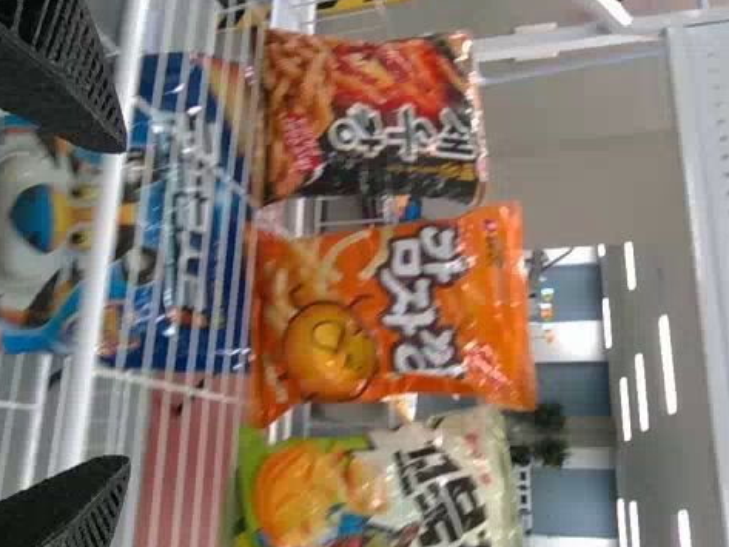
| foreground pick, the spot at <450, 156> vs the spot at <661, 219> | spot at <450, 156> |
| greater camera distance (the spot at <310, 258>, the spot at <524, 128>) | spot at <524, 128> |
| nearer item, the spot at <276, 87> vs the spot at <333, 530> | spot at <333, 530> |
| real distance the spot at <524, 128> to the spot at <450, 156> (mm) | 1299 |
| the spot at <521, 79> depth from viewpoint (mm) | 1734 |
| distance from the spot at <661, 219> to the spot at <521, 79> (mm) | 668 |
